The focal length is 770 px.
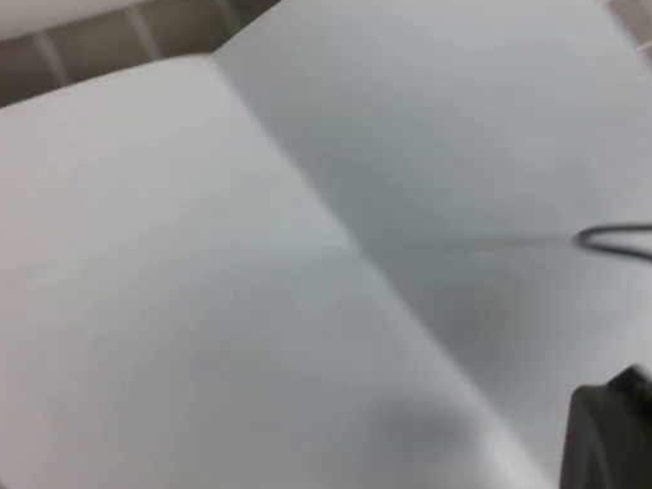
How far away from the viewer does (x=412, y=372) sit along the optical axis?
1.213 feet

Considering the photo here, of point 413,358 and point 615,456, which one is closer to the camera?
point 615,456

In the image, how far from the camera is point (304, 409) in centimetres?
35.4

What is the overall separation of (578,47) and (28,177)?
0.284 m

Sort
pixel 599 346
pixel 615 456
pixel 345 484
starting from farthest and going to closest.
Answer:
pixel 599 346 > pixel 345 484 > pixel 615 456

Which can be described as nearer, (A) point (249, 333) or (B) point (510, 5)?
(A) point (249, 333)

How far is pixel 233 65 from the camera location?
383 millimetres

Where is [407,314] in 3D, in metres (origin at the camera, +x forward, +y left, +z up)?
(0.376, -0.040, -0.034)

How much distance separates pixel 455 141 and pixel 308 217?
0.277ft

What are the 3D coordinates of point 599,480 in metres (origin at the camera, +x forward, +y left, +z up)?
(0.092, -0.033, -0.028)

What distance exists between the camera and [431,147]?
38.6 centimetres

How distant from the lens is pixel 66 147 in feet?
1.176

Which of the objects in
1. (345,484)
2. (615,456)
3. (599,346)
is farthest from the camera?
(599,346)

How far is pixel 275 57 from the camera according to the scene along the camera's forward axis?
38.7cm

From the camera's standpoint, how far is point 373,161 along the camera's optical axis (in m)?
0.386

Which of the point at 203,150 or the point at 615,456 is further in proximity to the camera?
the point at 203,150

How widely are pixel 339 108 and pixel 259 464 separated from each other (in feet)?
0.580

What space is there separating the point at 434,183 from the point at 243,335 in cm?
12.2

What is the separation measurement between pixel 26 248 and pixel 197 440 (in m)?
0.116

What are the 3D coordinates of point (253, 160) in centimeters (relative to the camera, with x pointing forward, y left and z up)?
(37.4, 3.5, 4.1)

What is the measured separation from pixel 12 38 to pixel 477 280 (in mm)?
256

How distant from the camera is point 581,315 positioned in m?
0.388

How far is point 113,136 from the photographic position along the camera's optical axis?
1.190 ft
